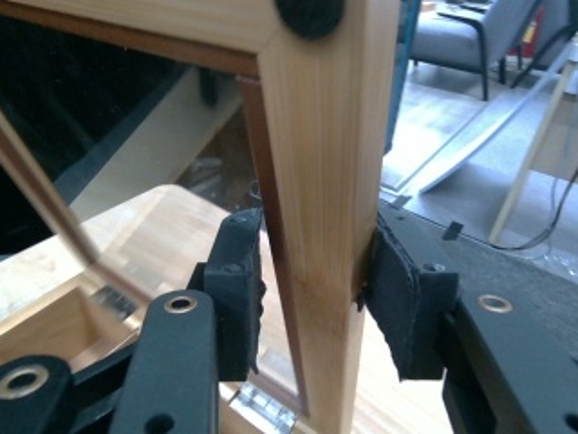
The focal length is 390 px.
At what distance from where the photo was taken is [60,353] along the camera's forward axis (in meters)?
0.303

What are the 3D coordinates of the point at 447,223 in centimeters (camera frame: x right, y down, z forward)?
(66.7, 2.7, 166.8)

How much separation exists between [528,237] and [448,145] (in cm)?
82.1

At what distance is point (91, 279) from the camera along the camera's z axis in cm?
30.4

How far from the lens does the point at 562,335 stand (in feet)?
3.994

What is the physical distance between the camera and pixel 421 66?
3.444 metres

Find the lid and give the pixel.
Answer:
[316,181]

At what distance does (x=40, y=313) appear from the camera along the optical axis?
10.96 inches

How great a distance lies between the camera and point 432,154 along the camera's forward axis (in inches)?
85.38

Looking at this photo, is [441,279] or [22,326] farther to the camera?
[22,326]

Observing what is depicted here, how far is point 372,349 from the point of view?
34.6 centimetres

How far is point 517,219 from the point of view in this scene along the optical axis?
1.698m

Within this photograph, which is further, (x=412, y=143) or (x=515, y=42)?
(x=515, y=42)

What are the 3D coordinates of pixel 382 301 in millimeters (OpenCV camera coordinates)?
(21, 19, 90)

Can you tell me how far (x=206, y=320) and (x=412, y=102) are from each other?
9.819 ft

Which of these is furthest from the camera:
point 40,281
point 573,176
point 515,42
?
point 515,42

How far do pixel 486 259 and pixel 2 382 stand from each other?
1.641m

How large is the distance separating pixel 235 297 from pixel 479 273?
5.029 feet
